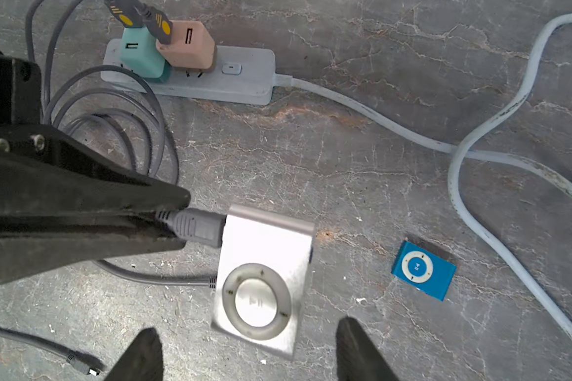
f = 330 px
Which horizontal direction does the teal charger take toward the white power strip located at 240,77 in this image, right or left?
Right.
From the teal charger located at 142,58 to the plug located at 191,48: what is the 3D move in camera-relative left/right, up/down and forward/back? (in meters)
0.043 meters to the right, then 0.005 meters up, then 0.009 meters back.
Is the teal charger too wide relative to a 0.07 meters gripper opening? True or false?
False.
